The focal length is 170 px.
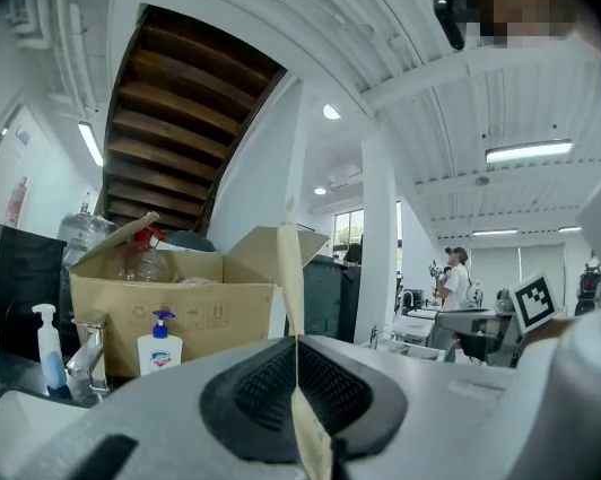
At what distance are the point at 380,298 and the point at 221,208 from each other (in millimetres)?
1827

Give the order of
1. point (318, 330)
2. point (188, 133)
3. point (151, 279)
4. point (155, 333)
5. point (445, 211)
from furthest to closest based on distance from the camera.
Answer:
point (445, 211)
point (188, 133)
point (318, 330)
point (151, 279)
point (155, 333)

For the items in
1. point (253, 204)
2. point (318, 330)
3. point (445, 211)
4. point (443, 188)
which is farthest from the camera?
point (445, 211)

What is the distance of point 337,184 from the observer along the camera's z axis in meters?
5.687

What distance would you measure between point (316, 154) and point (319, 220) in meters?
3.114

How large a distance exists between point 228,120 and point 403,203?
578.2 centimetres

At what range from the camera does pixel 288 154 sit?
3.143ft

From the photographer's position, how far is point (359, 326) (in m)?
1.235

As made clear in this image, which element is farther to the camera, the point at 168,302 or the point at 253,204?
the point at 253,204

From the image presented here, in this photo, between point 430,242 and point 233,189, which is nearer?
point 233,189

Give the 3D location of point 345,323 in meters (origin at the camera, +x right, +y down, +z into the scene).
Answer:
(0.405, 0.738, 1.389)

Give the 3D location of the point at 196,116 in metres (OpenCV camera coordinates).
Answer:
(-0.871, -1.079, 1.156)

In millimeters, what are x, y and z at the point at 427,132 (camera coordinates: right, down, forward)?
(1473, -1268, 1577)

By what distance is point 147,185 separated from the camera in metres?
1.444

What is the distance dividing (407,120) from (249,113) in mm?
1626

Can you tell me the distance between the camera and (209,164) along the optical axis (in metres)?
1.609

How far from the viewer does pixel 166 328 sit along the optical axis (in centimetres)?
26.0

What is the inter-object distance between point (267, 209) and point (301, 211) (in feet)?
20.165

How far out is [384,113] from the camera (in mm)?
1508

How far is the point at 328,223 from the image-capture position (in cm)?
709.4

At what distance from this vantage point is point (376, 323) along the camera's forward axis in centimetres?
114.6

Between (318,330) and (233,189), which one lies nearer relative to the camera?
(318,330)

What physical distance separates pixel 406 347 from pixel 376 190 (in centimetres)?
124.1
